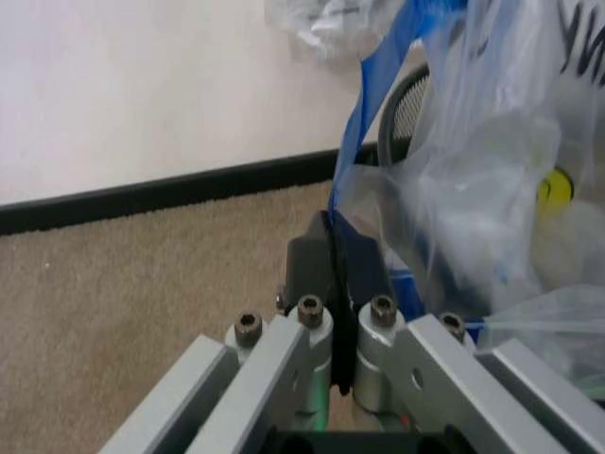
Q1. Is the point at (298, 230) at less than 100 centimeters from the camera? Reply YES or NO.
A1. YES

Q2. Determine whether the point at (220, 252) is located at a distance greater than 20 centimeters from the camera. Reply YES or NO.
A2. YES

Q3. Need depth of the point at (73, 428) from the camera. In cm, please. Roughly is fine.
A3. 38 centimeters

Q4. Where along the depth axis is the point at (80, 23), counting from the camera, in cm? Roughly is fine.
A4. 39 centimeters

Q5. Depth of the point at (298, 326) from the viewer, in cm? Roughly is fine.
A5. 8 centimeters

